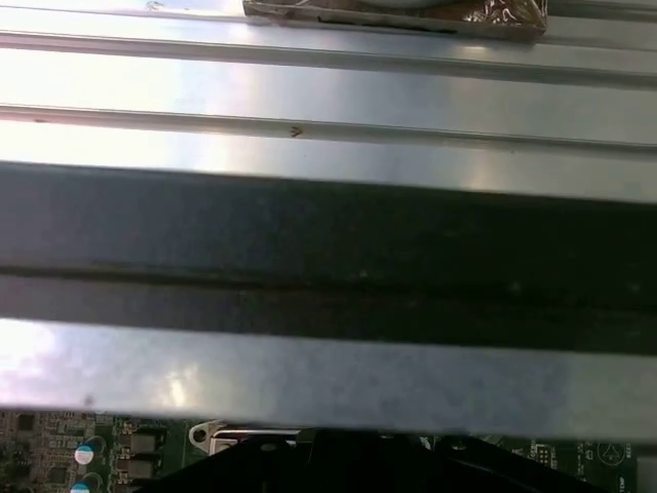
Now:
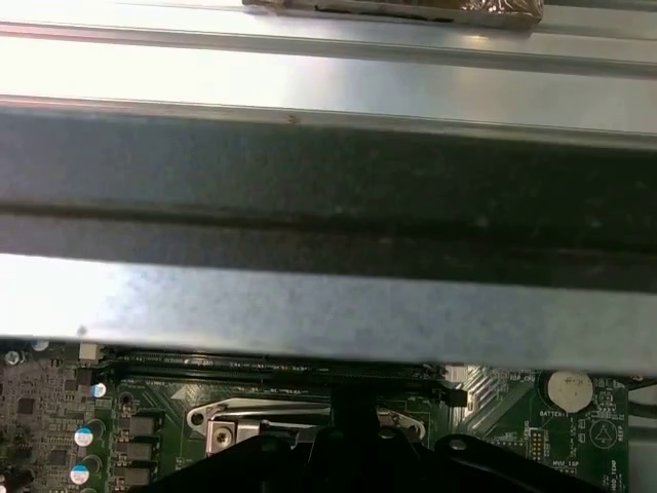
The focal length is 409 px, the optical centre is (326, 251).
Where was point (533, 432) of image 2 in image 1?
[539, 449]
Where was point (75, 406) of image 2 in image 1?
[75, 422]
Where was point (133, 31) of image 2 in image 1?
[135, 42]
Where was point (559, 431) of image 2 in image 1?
[567, 448]
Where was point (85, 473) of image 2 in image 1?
[85, 492]
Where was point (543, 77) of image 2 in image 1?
[547, 88]
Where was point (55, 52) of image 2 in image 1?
[57, 64]
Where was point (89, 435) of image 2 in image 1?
[90, 453]
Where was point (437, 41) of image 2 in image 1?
[441, 52]
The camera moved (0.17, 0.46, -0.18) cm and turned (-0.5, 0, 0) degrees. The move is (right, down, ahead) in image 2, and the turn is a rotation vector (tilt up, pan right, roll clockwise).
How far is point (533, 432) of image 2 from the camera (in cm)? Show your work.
In image 1: (539, 449)
Lens distortion: small
With the camera's turn undone = (539, 449) rotated by (0.5, 0, 0) degrees = (538, 445)
Parallax in y = 445 - 432 = 13 px
Pixels from centre = 445 - 251 = 194 px
Depth = (focal length * move down - pixels from centre * move ahead) / parallax = (409 * 0.46 - 194 * (-0.18)) / 13 = (188.14 - (-34.92)) / 13 = 223.06 / 13 = 17.2 cm
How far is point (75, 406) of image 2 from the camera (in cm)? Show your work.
In image 1: (75, 422)
Lens distortion: small
With the camera's turn undone = (75, 422) rotated by (0.5, 0, 0) degrees = (76, 418)
Parallax in y = 418 - 406 = 12 px
Pixels from centre = 418 - 251 = 167 px
Depth = (focal length * move down - pixels from centre * move ahead) / parallax = (409 * 0.46 - 167 * (-0.18)) / 12 = (188.14 - (-30.06)) / 12 = 218.2 / 12 = 18.2 cm
